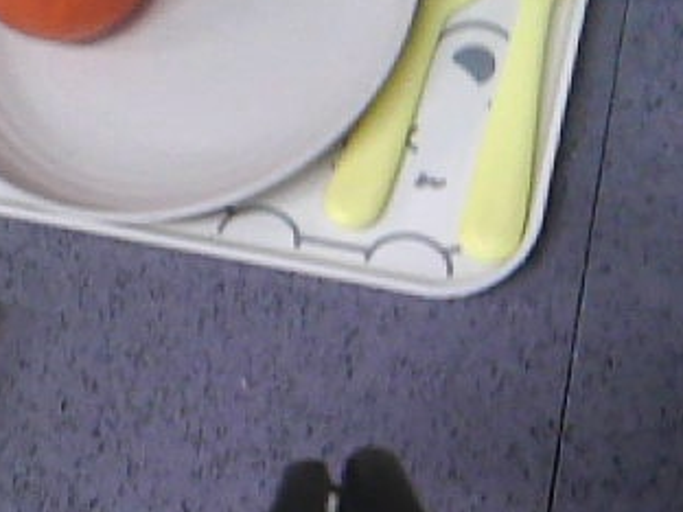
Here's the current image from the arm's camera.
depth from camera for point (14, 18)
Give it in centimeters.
About 39.2 cm.
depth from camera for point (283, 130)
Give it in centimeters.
About 40.2 cm.
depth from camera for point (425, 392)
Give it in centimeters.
About 37.1 cm.
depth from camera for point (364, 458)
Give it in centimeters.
About 11.4 cm.
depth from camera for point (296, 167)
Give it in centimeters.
About 38.0 cm.
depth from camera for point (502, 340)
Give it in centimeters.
About 37.3 cm.
